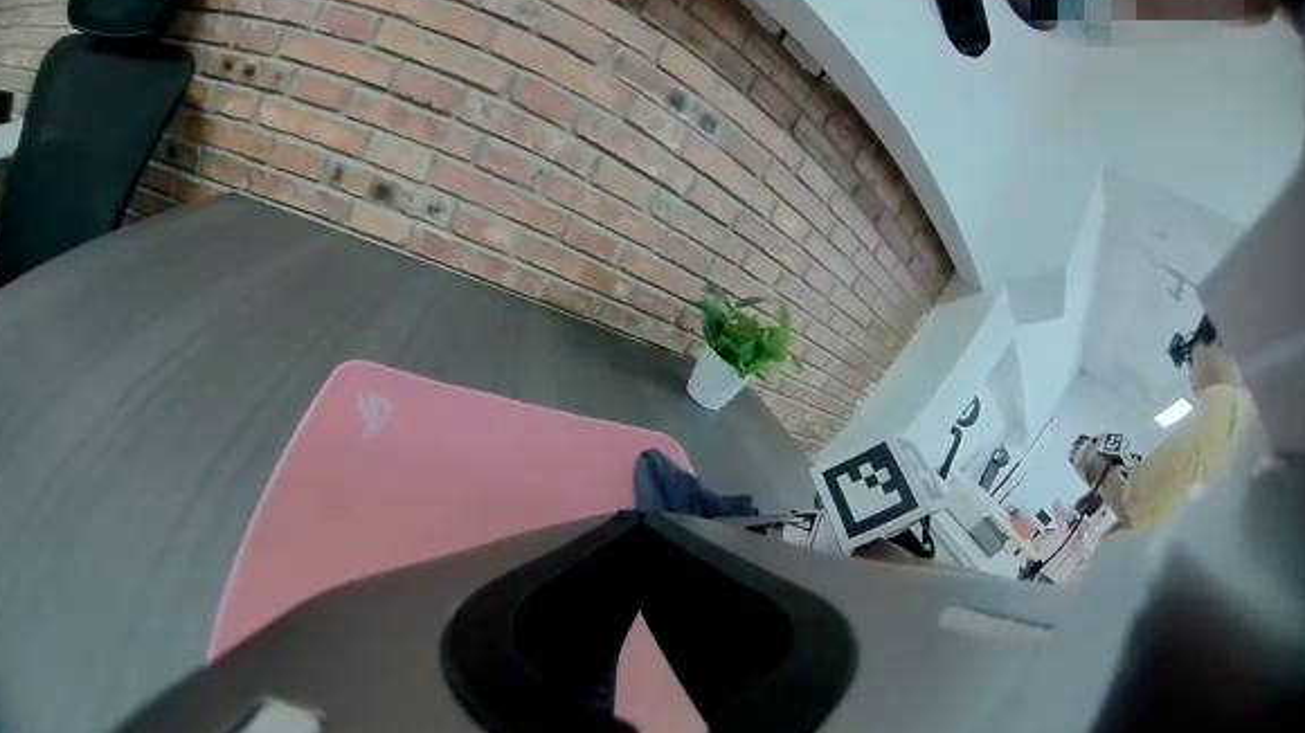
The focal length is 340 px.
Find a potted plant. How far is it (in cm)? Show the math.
Pixel: (745, 347)
Endpoints: (705, 345), (792, 355)
Span in the image = sqrt((792 - 705)^2 + (355 - 345)^2) = 88 px
Real span ≈ 15.0 cm
Depth = focal length * real span / span in the image = 340 * 15.0 / 88 = 58.0 cm
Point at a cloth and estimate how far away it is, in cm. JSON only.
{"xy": [664, 489], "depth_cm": 33.2}
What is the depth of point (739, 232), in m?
0.665
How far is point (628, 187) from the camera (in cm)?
56.8
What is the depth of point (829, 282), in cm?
79.6
